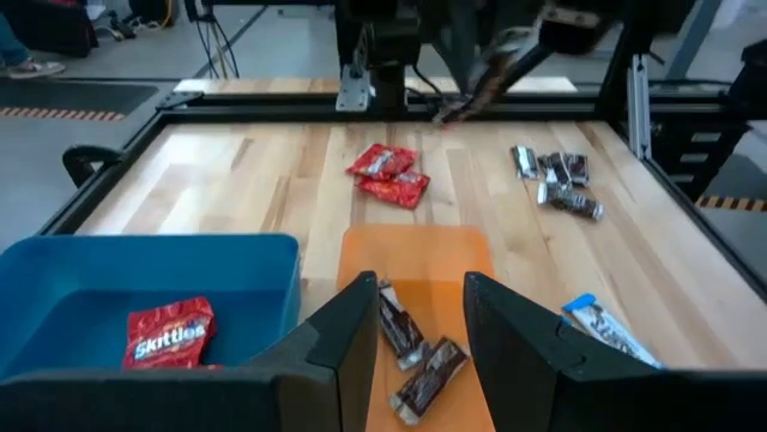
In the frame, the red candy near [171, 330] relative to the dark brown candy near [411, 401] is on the left.
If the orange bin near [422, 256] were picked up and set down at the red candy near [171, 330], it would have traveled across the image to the left.
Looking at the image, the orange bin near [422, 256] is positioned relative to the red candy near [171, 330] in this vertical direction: up.
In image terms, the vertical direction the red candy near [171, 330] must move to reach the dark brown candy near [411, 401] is down.
